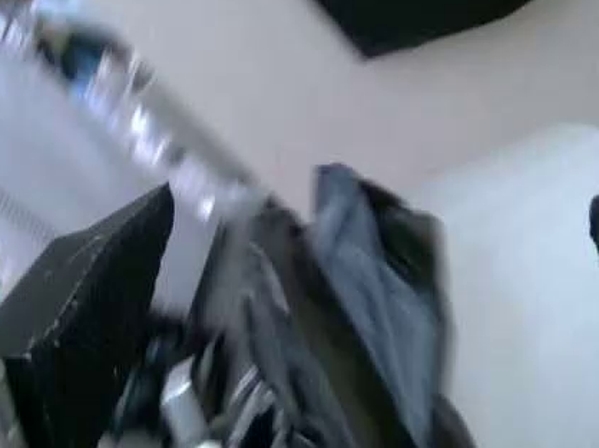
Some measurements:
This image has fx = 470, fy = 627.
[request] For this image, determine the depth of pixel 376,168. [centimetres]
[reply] I'd estimate 84.4 cm.
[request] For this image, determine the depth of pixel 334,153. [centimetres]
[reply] I'd estimate 85.6 cm.
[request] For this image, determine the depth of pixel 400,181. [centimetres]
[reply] I'd estimate 84.8 cm.
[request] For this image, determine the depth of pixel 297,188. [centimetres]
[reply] I'd estimate 99.7 cm.
